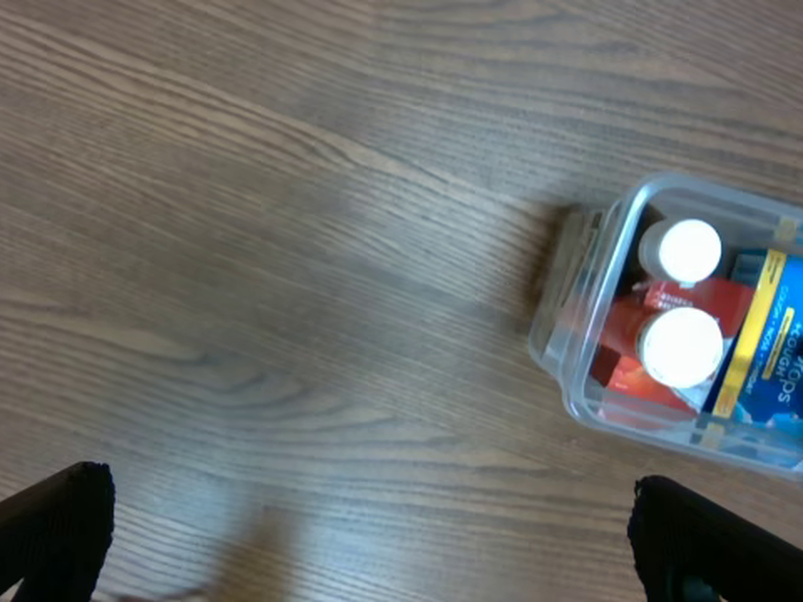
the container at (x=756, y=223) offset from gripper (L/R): 20.1 centimetres right
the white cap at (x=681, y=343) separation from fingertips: 18.7 centimetres
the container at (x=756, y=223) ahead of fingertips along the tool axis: 20.0 centimetres
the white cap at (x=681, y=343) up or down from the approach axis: down
